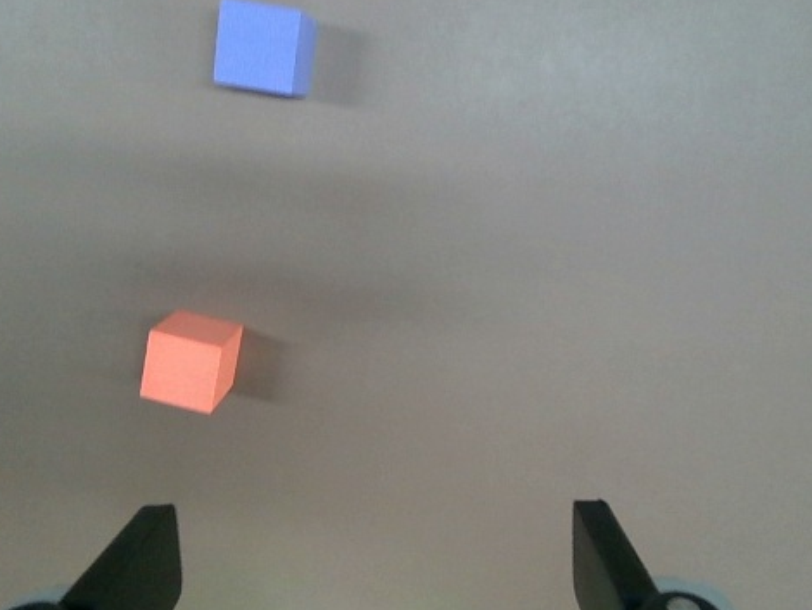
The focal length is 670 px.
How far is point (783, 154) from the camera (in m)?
0.545
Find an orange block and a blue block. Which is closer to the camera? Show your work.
Orange block: at (192, 346), depth ≈ 54.8 cm
Blue block: at (265, 42), depth ≈ 48.5 cm
Depths: 48.5 < 54.8
Answer: blue block
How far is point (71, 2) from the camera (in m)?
0.542
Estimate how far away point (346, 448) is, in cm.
62.9
